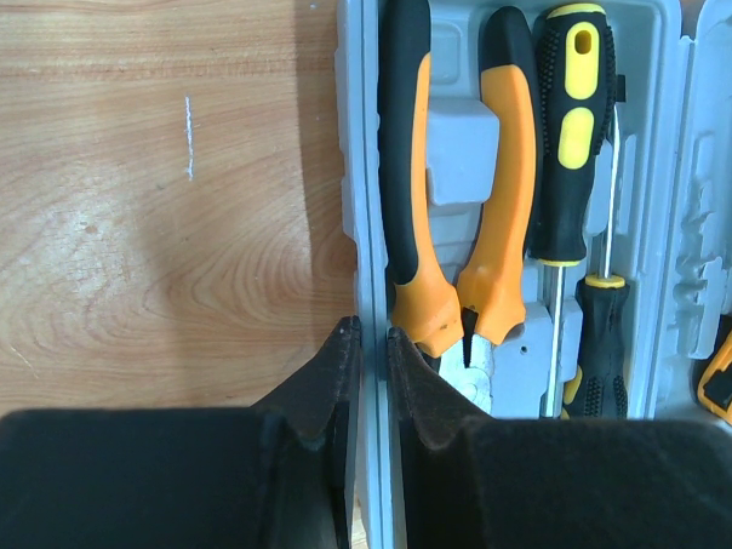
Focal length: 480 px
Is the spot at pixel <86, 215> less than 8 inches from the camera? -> yes
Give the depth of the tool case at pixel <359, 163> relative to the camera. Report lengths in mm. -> 133 millimetres
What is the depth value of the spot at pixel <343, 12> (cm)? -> 12 centimetres
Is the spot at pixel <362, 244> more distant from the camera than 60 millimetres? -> yes
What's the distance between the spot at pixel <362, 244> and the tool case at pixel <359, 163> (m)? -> 0.02 metres
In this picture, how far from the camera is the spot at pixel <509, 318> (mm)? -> 158 millimetres
